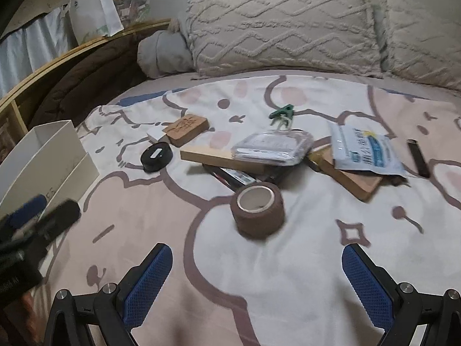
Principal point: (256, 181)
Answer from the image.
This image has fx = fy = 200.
Roughly where is the tape roll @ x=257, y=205 relative to the camera, in cm? Use x right, y down, z forward for the axes and give x, y, z.
Answer: -0.1, 1.3, 15.3
